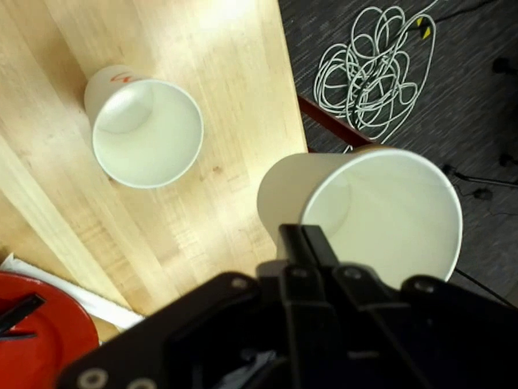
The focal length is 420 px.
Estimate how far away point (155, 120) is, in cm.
35.5
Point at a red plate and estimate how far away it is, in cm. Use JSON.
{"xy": [53, 340], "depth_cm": 44.4}
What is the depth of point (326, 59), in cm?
168.8
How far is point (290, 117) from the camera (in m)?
0.445
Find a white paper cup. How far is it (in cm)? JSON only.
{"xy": [366, 202], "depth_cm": 24.1}
